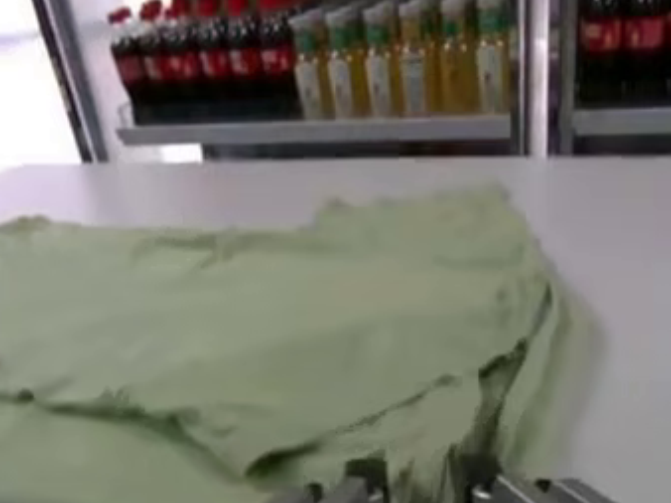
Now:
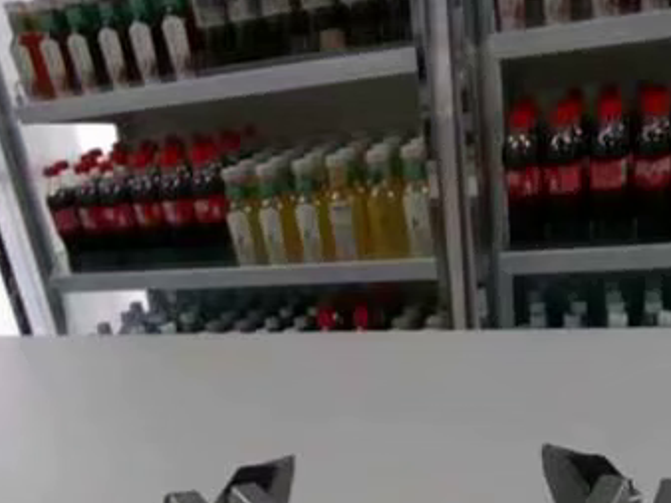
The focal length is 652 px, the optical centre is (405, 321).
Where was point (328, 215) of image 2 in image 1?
[398, 68]
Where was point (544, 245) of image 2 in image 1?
[620, 104]
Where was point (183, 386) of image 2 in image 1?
[296, 197]
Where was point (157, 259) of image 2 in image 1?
[222, 112]
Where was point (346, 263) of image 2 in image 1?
[414, 119]
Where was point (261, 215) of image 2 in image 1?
[329, 67]
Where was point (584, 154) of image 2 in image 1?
[669, 7]
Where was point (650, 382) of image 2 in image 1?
out of view
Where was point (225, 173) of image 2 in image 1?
[294, 22]
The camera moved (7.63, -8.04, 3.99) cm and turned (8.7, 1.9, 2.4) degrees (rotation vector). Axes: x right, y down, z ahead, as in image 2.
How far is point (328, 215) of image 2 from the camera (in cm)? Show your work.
Same point in image 1: (398, 68)
Lens distortion: small
Corrected for the turn = (398, 68) rotated by (-8.7, -1.9, -2.4) degrees = (369, 177)
Disparity in x = 369 − 328 = 41 px
Pixels from centre = 369 − 405 = -36 px
Depth = (focal length × move right − pixels from centre × move ahead) / disparity = (652 × 7.63 − (-36) × 3.99) / 41 = (4974.76 − (-143.64)) / 41 = 5118.4 / 41 = 124.8 cm
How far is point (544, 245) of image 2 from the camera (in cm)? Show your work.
Same point in image 1: (620, 104)
Lens distortion: small
Corrected for the turn = (620, 104) rotated by (-8.7, -1.9, -2.4) degrees = (582, 203)
Disparity in y = 203 − 245 = -42 px
Pixels from centre = 203 − 321 = -118 px
Depth = (focal length × move down − pixels from centre × move ahead) / disparity = (652 × (-8.04) − (-118) × 3.99) / (-42) = (-5242.08 − (-470.82)) / (-42) = -4771.26 / (-42) = 113.6 cm
